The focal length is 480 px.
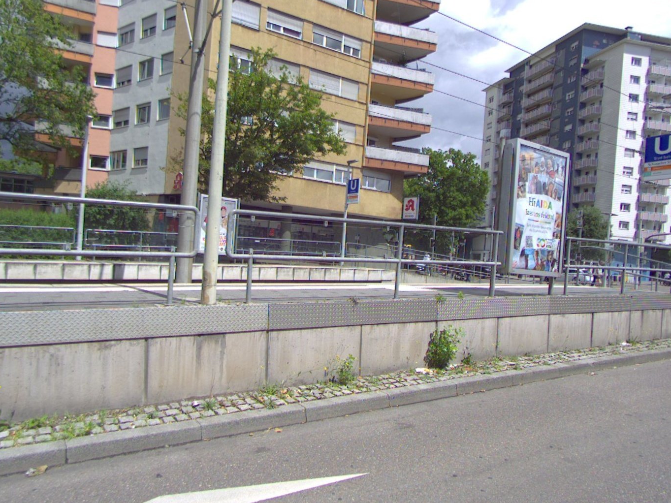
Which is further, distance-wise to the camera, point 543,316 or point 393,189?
point 393,189

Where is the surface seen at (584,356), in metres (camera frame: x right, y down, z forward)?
(3.61, 1.48, 7.41)

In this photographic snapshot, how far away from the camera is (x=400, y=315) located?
594cm

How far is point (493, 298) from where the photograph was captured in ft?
22.7

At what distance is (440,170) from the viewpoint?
4204 centimetres

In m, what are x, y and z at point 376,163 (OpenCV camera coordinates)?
(2.73, -5.79, 33.63)

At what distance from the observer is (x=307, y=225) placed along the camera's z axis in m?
35.9

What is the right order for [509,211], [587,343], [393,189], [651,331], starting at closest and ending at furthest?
[509,211]
[587,343]
[651,331]
[393,189]

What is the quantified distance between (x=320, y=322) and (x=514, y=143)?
4064 mm

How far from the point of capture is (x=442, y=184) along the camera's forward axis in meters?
42.1

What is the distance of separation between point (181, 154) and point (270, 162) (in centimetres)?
1499

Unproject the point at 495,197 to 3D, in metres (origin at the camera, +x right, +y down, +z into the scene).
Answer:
(2.28, -0.74, 7.18)

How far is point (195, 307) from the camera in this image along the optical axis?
14.3ft

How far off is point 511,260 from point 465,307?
1239 mm

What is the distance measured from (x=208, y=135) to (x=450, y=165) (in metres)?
40.2

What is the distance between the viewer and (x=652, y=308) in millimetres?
9675

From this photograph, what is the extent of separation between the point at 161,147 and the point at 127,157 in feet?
11.8

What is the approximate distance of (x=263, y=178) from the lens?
2402cm

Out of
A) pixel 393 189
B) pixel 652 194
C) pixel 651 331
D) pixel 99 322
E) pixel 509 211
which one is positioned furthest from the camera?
pixel 652 194

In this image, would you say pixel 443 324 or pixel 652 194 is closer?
pixel 443 324

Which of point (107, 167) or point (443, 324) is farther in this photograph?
point (107, 167)

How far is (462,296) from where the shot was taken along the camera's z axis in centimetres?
653

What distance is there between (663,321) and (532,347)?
429 cm
